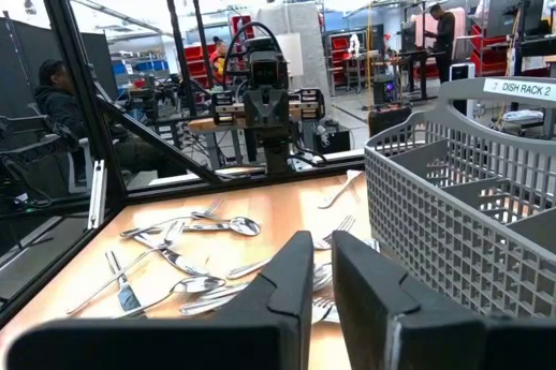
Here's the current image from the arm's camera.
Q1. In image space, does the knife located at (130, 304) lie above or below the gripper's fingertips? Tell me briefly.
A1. The knife located at (130, 304) appears below the gripper's fingertips in the image.

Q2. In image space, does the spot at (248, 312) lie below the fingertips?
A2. Yes.

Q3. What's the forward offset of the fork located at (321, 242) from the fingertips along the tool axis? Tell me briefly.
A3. Roughly 31.1 cm.

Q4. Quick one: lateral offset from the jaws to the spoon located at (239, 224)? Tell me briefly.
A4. Should be 8.6 cm left.

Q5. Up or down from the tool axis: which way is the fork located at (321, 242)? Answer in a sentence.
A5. To aim directly at the fork located at (321, 242), the end effector must shift, in its own frame, down.

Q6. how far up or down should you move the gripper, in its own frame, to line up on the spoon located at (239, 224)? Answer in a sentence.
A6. The gripper's vertical error to the spoon located at (239, 224), expressed in its own frame, is 18.2 cm down.

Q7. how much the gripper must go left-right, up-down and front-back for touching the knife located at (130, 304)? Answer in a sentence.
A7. The move is 18.7 cm left, 19.8 cm down and 22.1 cm forward.

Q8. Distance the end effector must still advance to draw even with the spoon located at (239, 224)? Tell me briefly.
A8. About 38.8 cm.

